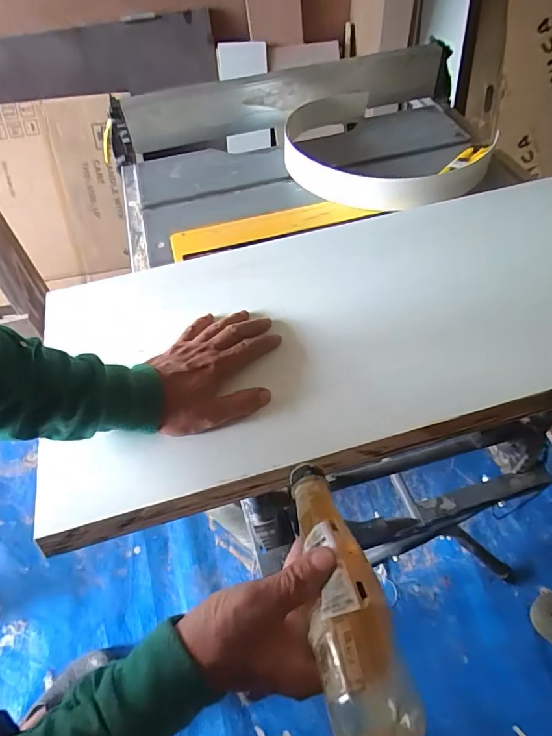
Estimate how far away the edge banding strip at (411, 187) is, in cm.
71.3
